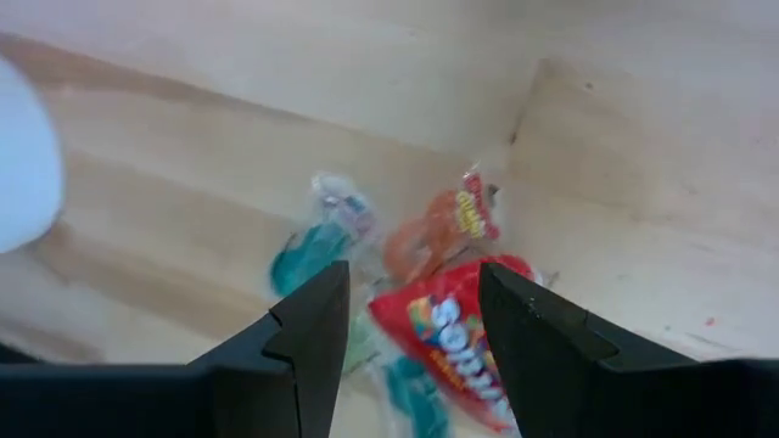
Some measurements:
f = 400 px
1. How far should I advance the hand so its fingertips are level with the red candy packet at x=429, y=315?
3.0 centimeters.
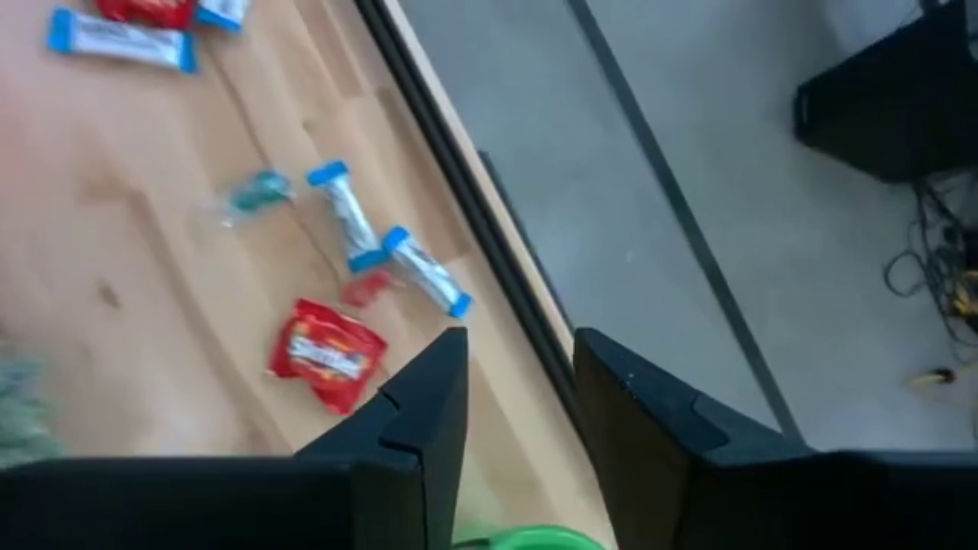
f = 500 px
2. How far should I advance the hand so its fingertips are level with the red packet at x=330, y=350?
24.1 centimeters.
